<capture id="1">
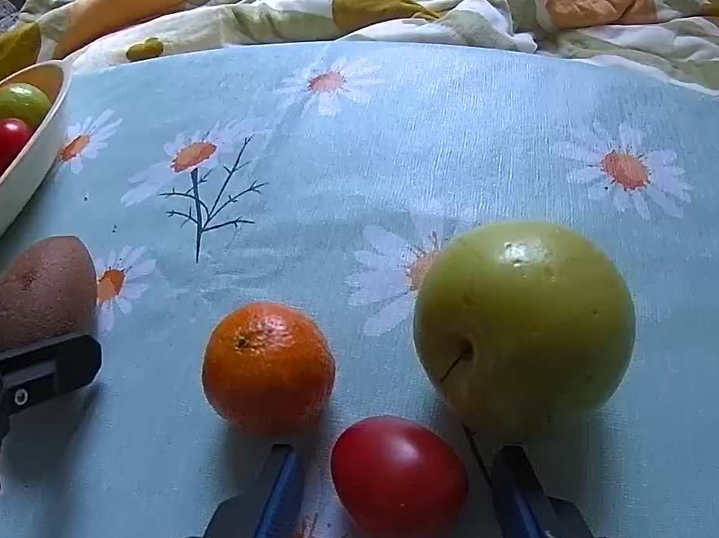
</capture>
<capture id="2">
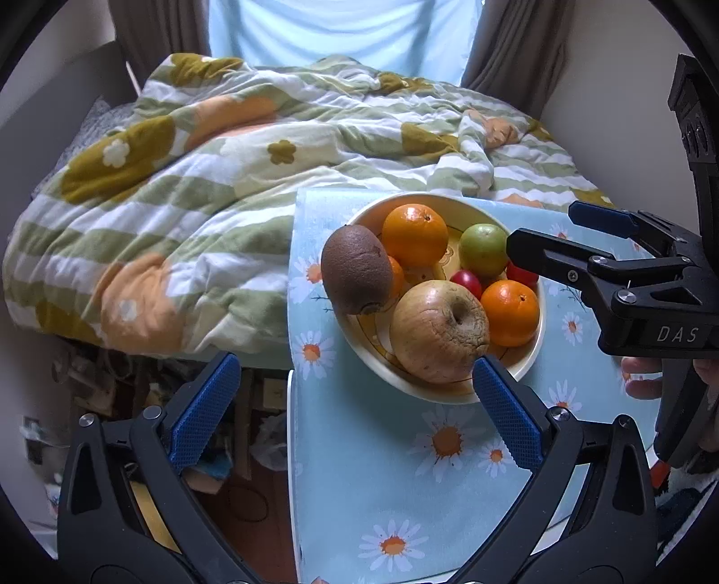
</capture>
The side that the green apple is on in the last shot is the right.
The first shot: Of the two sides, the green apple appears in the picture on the right.
